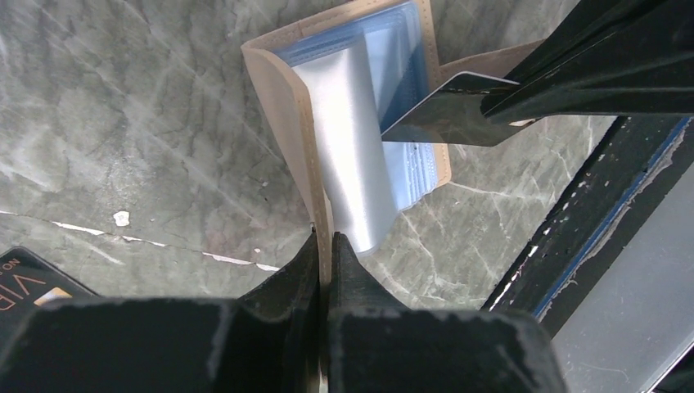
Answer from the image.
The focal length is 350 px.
With pixel rows counted downward from the top edge, which has the smaller row number, the thin dark grey credit card seen at (x=446, y=115) or the black card seen at (x=25, y=274)?
the thin dark grey credit card

If a tool must reach the thin dark grey credit card seen at (x=446, y=115) from the side facing the black card seen at (x=25, y=274), is that right or left, from the camera's view?
left

Sideways bump of the black card seen at (x=25, y=274) with the gripper: trailing edge is left or right, camera view?
right

